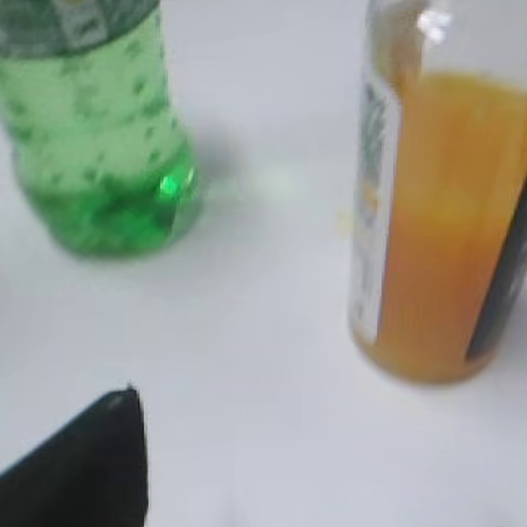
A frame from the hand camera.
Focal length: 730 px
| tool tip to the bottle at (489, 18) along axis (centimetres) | 4.5 |
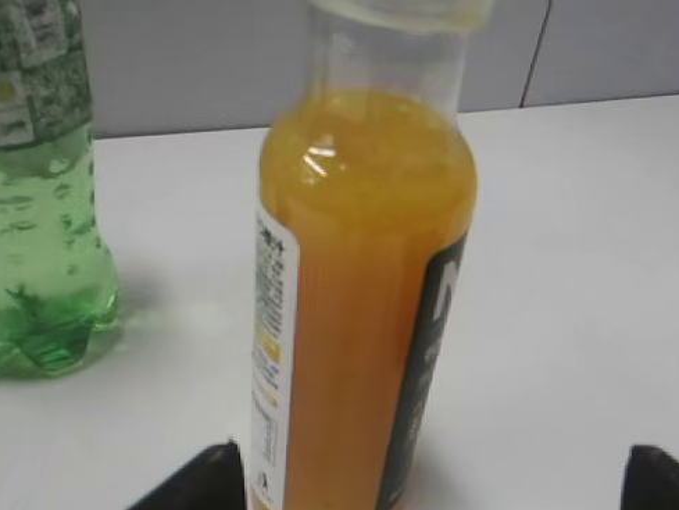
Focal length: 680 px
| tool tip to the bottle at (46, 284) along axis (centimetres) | 13.7 |
